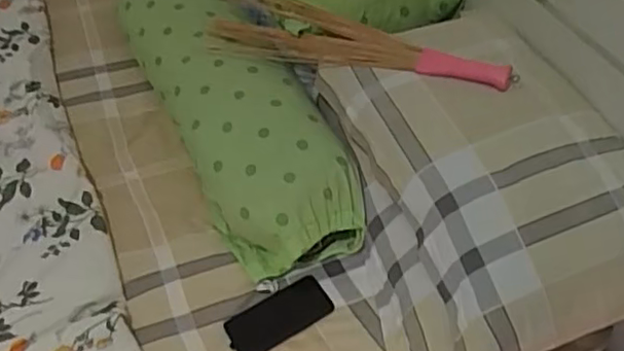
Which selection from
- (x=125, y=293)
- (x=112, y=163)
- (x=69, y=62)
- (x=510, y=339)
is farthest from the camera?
(x=69, y=62)

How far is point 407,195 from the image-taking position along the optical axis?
100.9 cm

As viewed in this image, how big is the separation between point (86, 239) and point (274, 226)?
319mm

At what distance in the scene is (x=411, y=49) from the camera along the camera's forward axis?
1068 mm

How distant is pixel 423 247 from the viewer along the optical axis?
97.3 centimetres

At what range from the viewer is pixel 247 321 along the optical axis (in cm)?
101.1

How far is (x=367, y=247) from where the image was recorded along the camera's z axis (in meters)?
1.070

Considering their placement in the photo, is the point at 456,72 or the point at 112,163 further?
the point at 112,163

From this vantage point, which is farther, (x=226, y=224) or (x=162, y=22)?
(x=162, y=22)

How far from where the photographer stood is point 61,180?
115.3 centimetres

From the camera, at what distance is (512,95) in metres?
0.985

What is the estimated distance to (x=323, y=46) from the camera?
1159 mm

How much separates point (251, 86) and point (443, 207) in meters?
0.462

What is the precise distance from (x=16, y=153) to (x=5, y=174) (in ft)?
0.195

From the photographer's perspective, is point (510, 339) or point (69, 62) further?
point (69, 62)

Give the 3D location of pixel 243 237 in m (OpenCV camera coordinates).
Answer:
(-0.115, 0.103, 1.088)

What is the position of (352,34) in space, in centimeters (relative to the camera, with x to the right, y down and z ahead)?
(7.4, -25.6, 111.8)

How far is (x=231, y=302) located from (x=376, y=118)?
37.8 cm

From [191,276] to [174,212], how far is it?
0.137 metres

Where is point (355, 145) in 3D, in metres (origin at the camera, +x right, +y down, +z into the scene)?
(0.077, -0.053, 1.103)

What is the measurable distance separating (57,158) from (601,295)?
0.952 meters

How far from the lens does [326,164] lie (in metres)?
1.068

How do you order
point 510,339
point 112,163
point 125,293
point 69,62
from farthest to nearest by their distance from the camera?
point 69,62 → point 112,163 → point 125,293 → point 510,339
